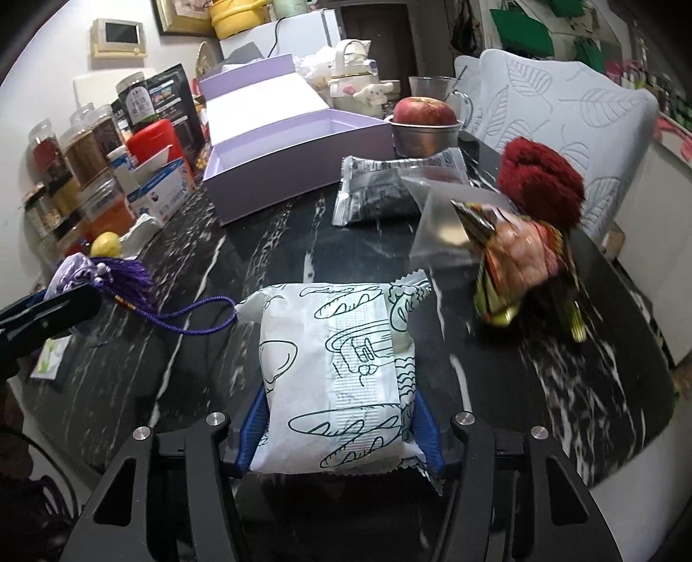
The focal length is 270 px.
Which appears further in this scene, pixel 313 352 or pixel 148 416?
pixel 148 416

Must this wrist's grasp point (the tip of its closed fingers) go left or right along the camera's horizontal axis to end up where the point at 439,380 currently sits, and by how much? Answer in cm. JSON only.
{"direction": "right", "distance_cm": 4.8}

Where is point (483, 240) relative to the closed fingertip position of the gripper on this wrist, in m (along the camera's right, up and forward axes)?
(0.079, 0.067, 0.004)

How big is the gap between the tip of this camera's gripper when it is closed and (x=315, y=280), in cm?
7.4

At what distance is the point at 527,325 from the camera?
0.129 m

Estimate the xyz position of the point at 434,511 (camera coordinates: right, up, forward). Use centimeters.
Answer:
(4.0, -9.2, 8.0)

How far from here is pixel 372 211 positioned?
21.3 cm

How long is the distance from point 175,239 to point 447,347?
1.030ft

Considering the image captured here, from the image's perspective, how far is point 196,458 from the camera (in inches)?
2.15

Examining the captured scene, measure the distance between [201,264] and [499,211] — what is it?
0.241 metres

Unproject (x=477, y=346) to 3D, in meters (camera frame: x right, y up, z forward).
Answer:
(0.074, -0.028, 0.128)

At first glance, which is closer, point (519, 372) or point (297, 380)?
point (297, 380)

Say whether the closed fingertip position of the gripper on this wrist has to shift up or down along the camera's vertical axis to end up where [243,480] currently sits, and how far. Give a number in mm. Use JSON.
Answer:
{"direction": "down", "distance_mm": 54}

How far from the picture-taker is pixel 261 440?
2.87 inches

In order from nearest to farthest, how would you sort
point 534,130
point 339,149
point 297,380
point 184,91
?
point 297,380
point 339,149
point 534,130
point 184,91

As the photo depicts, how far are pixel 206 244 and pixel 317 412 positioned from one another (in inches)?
9.53

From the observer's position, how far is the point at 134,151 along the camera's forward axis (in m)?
0.300

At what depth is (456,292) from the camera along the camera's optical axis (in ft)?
0.510

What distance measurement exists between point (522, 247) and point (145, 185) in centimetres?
41.8

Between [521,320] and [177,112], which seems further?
[177,112]

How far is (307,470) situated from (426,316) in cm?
10.9

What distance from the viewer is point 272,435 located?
0.068 metres

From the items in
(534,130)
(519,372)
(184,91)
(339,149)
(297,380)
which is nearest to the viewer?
(297,380)

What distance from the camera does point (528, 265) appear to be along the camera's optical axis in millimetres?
104

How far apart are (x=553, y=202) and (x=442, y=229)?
0.084 metres

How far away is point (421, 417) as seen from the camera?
0.076 m

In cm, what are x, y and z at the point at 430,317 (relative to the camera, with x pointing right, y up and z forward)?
(5.2, -1.3, 14.7)
